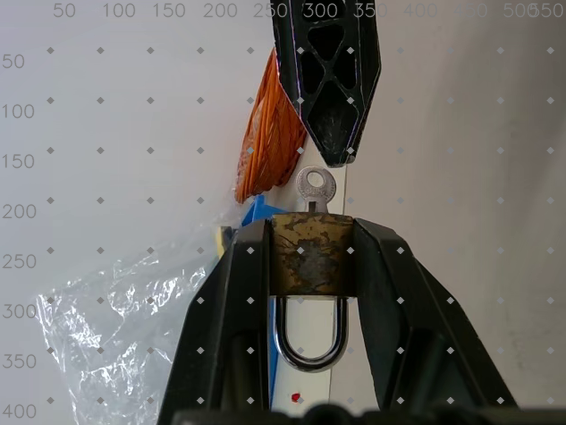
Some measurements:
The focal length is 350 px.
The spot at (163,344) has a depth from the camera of 19.3 in.
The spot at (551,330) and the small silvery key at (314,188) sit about 3.7 in from each other.
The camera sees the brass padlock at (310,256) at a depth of 3.6 in.
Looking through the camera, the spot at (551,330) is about 4.6 in away.
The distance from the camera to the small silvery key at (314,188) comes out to 4.0 in.
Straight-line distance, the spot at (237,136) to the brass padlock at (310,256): 26.2 in.
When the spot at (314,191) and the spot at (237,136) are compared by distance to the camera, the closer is the spot at (314,191).
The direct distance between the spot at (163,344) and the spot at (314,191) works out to 18.4 in.
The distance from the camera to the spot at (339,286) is 3.6 in.
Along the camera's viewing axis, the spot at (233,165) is 27.7 in out.
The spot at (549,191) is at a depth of 5.0 in.
